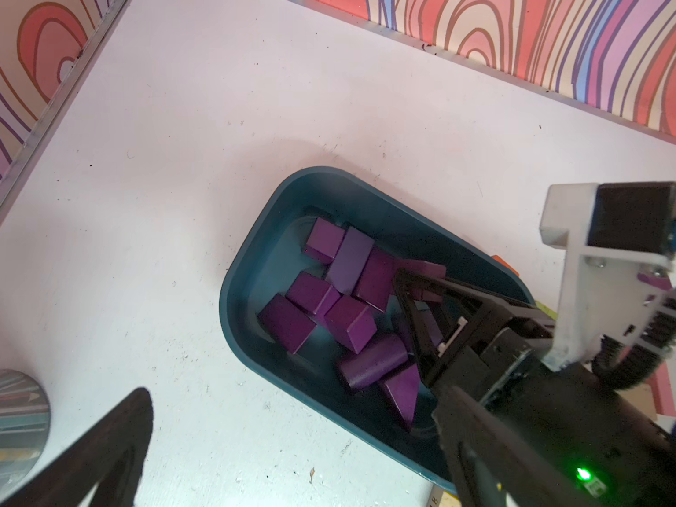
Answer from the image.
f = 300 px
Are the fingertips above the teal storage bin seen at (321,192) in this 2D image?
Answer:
No.
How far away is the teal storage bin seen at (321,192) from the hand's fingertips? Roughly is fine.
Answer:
Around 0.20 metres, I'd say.
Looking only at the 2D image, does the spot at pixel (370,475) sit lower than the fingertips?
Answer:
Yes.
